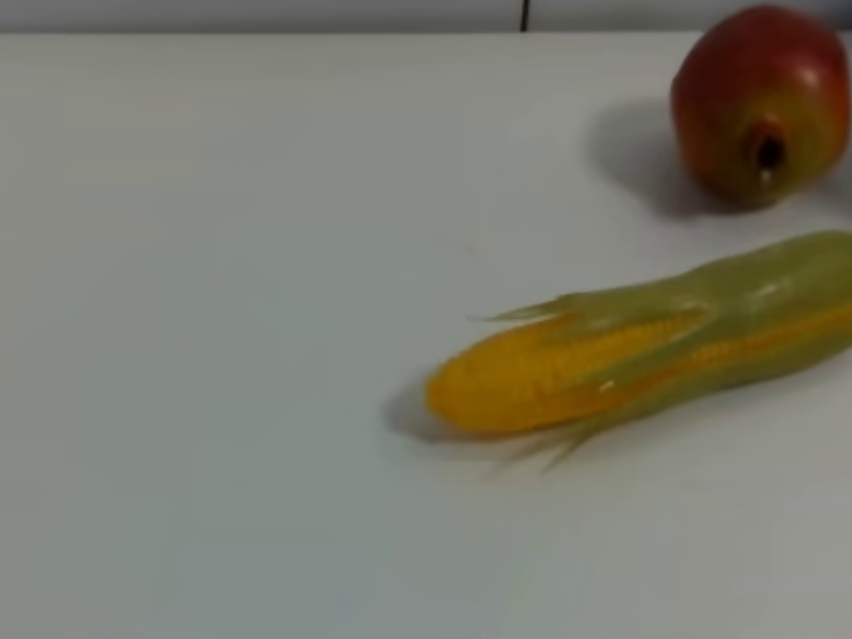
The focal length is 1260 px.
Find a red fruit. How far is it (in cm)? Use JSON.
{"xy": [761, 88], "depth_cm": 46.8}
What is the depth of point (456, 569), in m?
0.40
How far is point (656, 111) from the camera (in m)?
0.56
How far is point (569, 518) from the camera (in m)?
0.42
